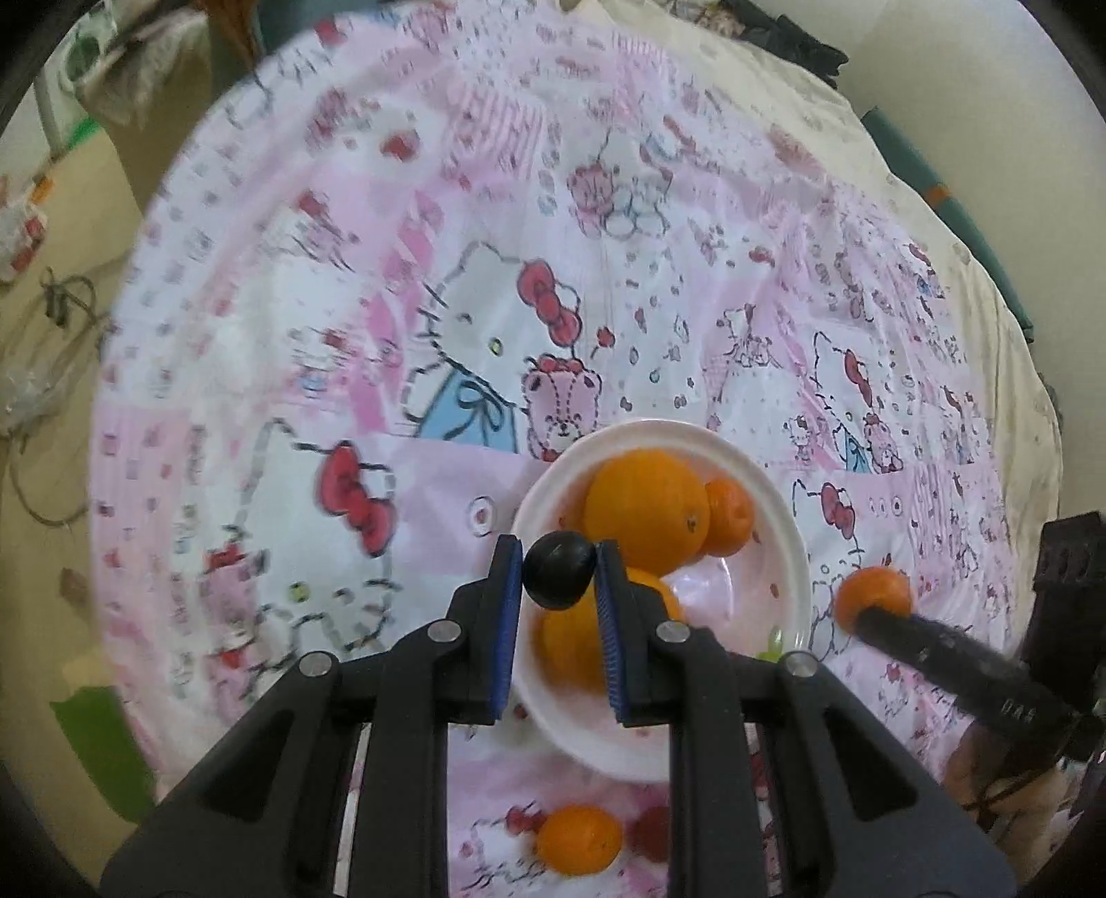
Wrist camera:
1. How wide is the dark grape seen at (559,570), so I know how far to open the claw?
2.0 centimetres
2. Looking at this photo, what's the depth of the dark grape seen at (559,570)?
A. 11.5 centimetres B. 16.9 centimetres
A
